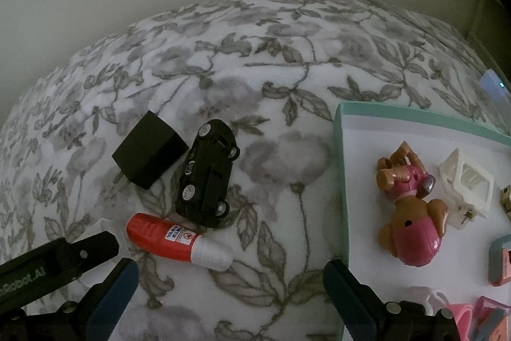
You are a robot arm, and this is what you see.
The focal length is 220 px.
The actual length of the black toy car is close to 7.4 centimeters.
The physical width of the red glue stick comes out to 2.2 centimeters.
